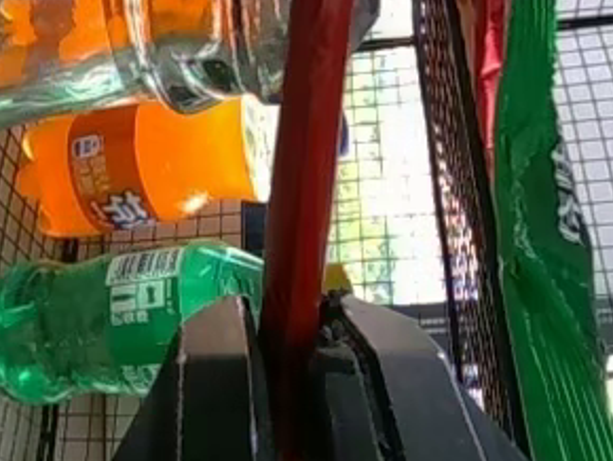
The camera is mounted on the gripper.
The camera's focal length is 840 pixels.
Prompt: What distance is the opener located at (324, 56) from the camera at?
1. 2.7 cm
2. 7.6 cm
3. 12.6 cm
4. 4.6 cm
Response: 2

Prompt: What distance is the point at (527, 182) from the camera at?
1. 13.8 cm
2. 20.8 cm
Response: 2

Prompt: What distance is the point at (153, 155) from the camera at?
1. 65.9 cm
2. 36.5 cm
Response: 2

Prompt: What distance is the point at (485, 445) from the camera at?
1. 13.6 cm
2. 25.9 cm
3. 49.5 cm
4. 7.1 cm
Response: 4

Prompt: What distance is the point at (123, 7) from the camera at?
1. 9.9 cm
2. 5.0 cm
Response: 1

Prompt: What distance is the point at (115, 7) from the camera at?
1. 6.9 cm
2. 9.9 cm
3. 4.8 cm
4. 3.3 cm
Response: 2

